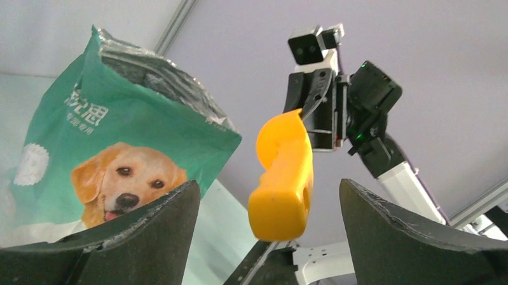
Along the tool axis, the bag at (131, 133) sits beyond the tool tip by 10.8 cm.
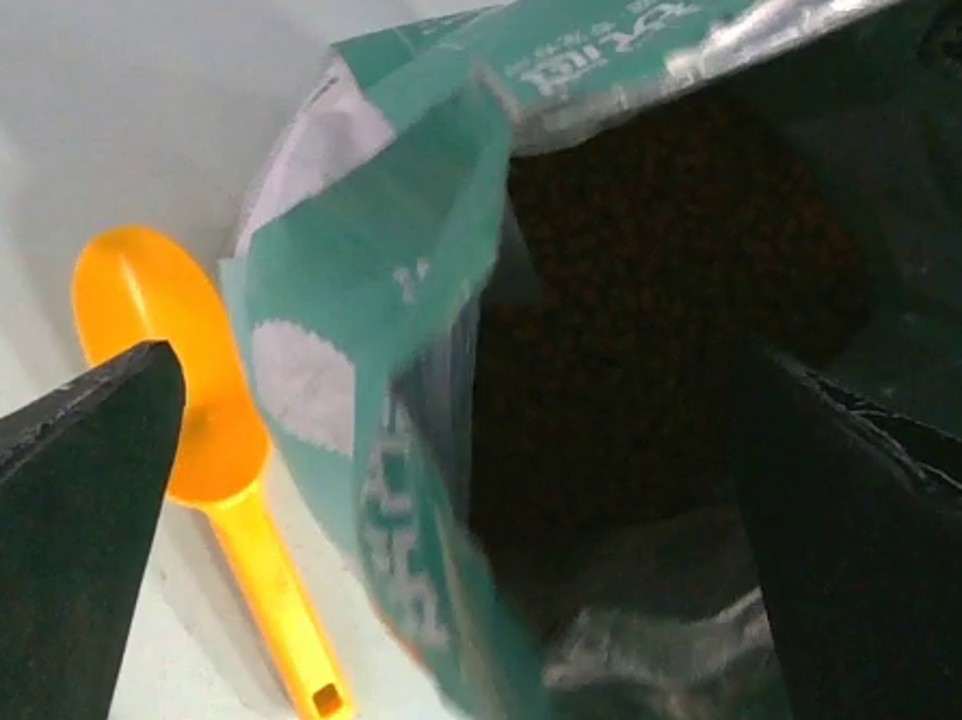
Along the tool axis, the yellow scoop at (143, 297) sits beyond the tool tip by 15.5 cm.
